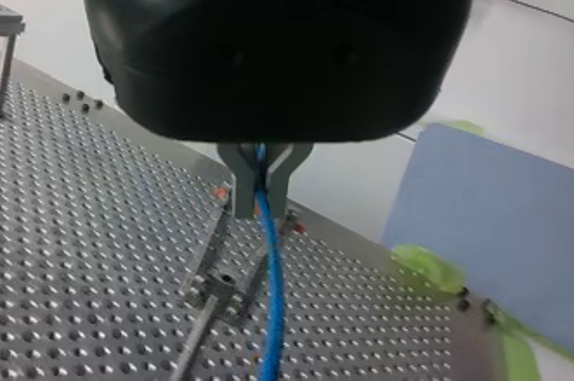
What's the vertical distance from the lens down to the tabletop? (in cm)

25.7

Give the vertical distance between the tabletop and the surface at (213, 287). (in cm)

11.8

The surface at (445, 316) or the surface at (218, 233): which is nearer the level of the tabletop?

surface at (445, 316)

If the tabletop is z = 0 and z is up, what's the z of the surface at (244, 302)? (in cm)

11.8

